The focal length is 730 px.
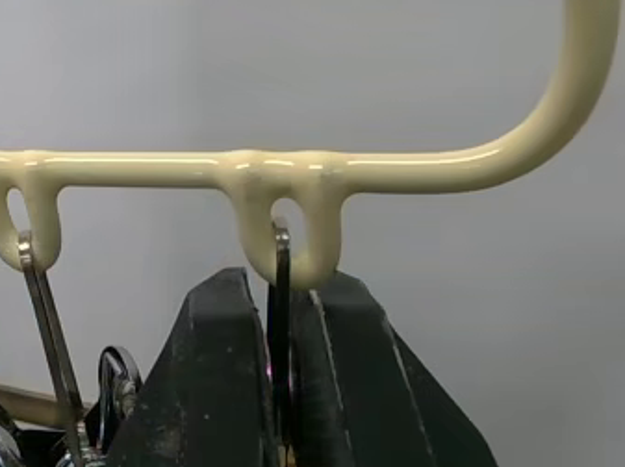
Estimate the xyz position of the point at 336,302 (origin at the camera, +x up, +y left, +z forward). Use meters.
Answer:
(-0.008, -0.002, 0.085)

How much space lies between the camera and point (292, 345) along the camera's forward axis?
8.5cm

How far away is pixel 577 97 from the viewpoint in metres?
0.08

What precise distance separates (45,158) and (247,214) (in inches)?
1.34

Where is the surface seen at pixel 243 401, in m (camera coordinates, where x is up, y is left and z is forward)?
(-0.016, 0.007, 0.071)

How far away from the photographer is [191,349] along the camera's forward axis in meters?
0.08

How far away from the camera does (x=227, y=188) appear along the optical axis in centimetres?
9.4

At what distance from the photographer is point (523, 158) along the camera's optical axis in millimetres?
87

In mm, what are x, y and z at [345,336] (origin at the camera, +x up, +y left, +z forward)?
(-11, -3, 80)

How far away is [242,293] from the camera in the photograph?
0.09 metres

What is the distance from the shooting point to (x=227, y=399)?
71 mm

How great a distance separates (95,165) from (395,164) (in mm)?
43

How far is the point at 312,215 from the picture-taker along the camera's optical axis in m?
0.09

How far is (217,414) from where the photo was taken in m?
0.07
